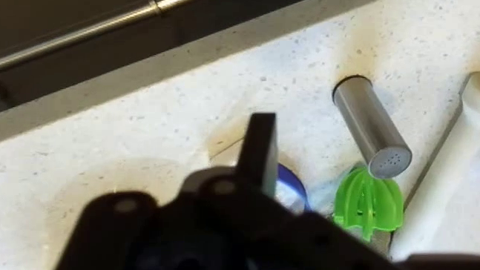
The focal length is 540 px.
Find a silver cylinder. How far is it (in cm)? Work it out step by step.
Pixel: (386, 153)
Edge pixels: (352, 136), (389, 117)
Span in the image = √((389 − 352)² + (136 − 117)²) = 42 px
Real span ≈ 2.9 cm
Distance = focal length × real span ÷ span in the image = 540 × 2.9 ÷ 42 = 37.3 cm
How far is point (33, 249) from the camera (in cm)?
42.8
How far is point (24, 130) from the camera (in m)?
0.366
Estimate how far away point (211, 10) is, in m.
0.425
